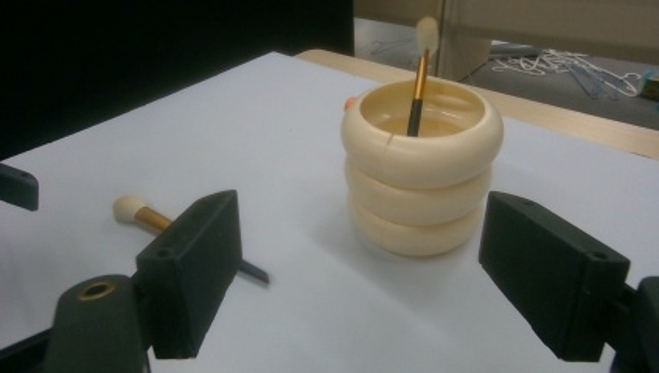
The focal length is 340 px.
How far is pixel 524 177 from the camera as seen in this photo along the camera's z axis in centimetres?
30.2

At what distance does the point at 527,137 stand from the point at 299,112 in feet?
0.857

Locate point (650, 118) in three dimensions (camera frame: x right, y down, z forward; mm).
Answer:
(1461, -313, 1521)

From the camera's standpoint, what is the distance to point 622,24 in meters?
1.187

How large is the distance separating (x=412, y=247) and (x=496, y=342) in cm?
7.3

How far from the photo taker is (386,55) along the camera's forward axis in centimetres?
233.9

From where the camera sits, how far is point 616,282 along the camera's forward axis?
0.215 ft

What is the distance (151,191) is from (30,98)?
44.2cm

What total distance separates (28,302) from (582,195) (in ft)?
1.447

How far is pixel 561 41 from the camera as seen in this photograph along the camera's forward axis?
1330 millimetres

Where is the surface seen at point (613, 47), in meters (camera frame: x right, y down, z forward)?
(1.052, -0.519, 1.237)

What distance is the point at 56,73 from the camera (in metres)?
0.591

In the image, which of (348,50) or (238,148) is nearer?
(238,148)

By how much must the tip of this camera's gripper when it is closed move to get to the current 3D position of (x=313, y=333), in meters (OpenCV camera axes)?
(-0.018, 0.083, 0.099)

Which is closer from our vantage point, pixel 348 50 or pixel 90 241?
pixel 90 241

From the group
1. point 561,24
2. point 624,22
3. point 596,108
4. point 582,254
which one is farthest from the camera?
point 596,108

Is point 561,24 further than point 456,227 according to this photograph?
Yes

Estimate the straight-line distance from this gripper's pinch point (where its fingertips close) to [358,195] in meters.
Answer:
0.125

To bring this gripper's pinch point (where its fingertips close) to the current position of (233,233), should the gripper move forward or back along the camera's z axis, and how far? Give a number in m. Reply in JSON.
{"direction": "back", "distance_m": 0.021}

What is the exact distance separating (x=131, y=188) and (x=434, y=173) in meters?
0.301

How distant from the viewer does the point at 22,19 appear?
53.3cm

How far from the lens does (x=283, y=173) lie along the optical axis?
339mm

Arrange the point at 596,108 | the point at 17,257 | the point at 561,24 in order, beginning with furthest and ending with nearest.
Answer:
the point at 596,108
the point at 561,24
the point at 17,257

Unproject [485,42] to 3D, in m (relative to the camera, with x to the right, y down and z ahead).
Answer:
(0.913, -0.842, 1.943)

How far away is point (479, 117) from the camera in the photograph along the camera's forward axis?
0.726 feet

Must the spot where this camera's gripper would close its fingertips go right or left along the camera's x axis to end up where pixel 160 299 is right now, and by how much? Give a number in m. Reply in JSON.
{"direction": "left", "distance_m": 0.042}

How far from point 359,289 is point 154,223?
182mm
